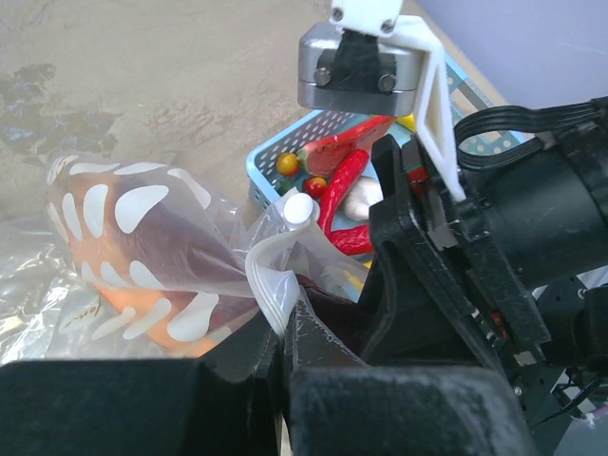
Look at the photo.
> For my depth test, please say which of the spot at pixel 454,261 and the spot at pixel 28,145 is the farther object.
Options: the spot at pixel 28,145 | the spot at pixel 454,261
the spot at pixel 28,145
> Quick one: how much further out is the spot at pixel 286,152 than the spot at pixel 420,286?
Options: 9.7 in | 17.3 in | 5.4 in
9.7 in
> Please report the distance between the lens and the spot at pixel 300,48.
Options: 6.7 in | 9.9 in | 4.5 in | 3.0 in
4.5 in
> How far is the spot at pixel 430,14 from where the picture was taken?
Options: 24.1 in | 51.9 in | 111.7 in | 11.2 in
24.1 in
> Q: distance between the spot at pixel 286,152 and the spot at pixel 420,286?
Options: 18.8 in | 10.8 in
10.8 in
